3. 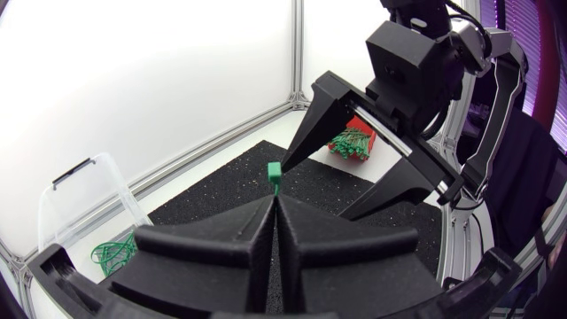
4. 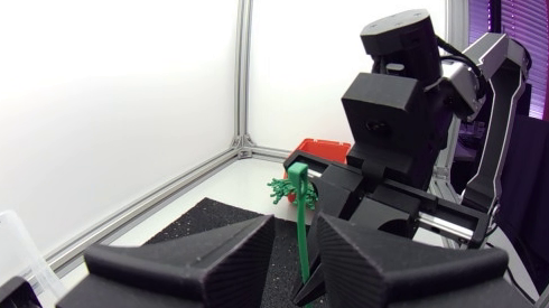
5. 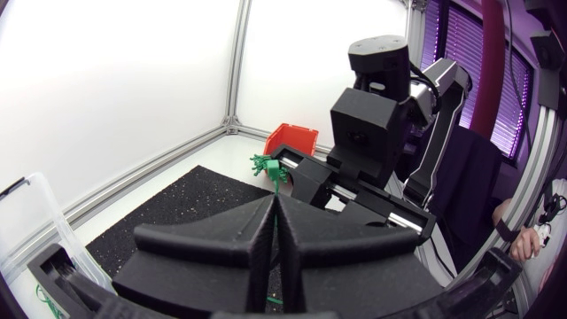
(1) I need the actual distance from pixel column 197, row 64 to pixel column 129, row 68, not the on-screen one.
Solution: Approximately 0.288 m
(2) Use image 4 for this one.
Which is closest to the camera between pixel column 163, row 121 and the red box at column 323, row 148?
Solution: Pixel column 163, row 121
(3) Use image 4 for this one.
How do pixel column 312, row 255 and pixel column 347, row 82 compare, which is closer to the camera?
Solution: Pixel column 312, row 255
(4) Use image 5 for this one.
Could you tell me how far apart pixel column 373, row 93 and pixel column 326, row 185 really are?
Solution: Approximately 0.080 m
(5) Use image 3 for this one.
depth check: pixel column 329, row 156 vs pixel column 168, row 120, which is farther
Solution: Pixel column 329, row 156
